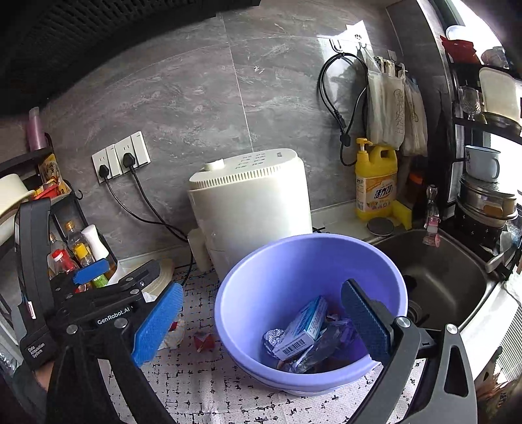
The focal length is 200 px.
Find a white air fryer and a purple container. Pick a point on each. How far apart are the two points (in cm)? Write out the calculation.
White air fryer: pixel (249, 201), depth ≈ 27.9 cm
Purple container: pixel (263, 292), depth ≈ 26.8 cm
Offset in the image plane ≈ 12.9 cm
Depth offset = 27.9 - 26.8 = 1.1 cm
Straight-line distance = sqrt(offset in the image plane^2 + depth offset^2) = sqrt(12.9^2 + 1.1^2) = 12.9 cm
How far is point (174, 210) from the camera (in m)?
0.50
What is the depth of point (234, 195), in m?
0.27
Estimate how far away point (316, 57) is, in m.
0.38
